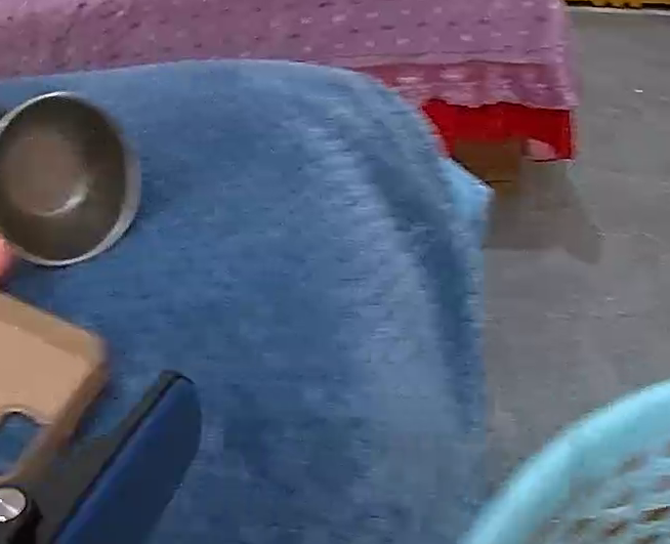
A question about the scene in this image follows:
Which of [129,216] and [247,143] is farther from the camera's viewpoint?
[247,143]

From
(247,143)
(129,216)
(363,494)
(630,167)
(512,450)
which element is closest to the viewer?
(363,494)

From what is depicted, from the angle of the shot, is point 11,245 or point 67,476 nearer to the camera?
point 67,476

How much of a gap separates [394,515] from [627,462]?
8.7 cm

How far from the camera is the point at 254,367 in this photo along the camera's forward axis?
0.230 meters

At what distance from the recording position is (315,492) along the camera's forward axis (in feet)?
0.630

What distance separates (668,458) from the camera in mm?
213

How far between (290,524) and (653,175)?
127.4 centimetres

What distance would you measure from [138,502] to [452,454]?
0.580 ft

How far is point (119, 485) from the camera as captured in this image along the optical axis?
0.087 meters

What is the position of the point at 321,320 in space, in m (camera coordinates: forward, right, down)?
(0.250, -0.006, 0.019)

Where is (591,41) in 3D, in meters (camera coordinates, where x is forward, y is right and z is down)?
(1.877, 0.843, -0.764)

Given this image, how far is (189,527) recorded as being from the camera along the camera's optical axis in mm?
182

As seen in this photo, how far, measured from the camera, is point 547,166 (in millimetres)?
1282

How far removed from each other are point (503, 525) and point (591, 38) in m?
2.088

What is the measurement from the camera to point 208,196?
31.0 cm

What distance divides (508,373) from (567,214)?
1.406 feet

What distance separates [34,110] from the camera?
10.22 inches

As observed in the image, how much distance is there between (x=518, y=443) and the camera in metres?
0.768

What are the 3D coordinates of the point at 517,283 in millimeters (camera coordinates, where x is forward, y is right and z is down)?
(1006, 297, 21)

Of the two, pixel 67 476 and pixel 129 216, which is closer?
pixel 67 476

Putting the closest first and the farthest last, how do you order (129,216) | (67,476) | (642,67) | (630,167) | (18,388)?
(67,476), (18,388), (129,216), (630,167), (642,67)

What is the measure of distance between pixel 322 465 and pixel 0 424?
0.125 metres
